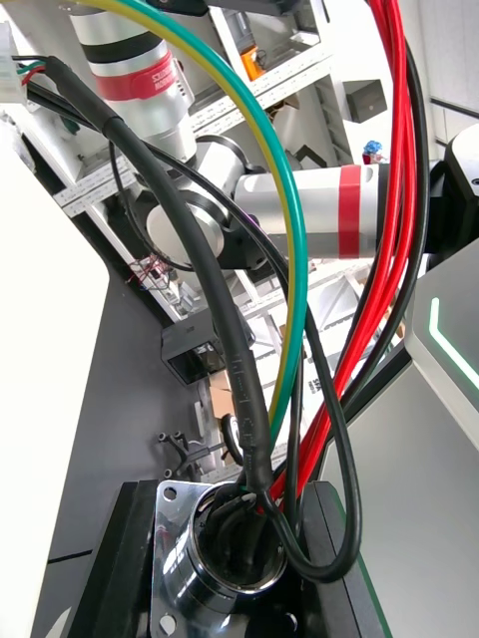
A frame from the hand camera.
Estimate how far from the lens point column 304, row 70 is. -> 2.187 metres.
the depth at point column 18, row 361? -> 0.530 metres.
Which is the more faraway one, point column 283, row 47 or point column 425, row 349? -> Point column 283, row 47.
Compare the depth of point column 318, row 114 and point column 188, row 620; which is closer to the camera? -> Point column 188, row 620.
